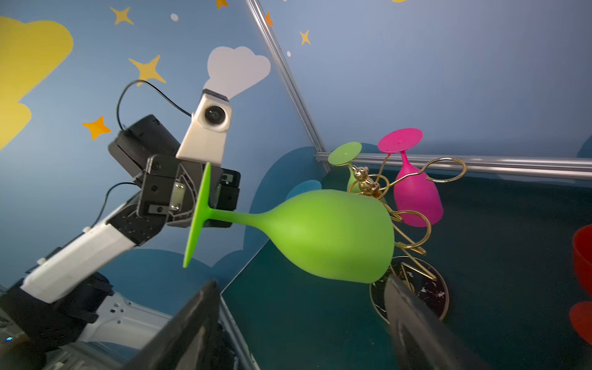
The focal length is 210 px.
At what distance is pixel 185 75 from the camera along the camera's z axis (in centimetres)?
70.3

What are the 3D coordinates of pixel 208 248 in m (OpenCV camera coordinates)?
(-0.337, 0.282, 0.787)

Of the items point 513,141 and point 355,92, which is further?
point 355,92

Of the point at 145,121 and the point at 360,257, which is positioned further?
the point at 145,121

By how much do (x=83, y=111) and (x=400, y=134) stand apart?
0.80 metres

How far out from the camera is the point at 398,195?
1.355ft

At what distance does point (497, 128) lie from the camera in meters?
0.52

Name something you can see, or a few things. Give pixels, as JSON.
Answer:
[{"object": "lime green wine glass", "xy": [330, 236]}, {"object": "wine glass rack", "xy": [413, 218]}]

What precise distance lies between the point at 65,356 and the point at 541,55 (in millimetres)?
1265

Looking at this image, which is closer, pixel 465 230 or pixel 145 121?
pixel 145 121

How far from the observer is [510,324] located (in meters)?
0.36

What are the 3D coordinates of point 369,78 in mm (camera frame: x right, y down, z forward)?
(228, -271, 669)

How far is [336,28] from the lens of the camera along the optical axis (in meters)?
0.65

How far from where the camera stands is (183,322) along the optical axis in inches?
2.68

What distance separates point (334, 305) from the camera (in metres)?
0.53

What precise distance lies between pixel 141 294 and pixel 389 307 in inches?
33.81

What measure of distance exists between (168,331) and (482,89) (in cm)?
67.7

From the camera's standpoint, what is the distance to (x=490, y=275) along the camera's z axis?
0.42m
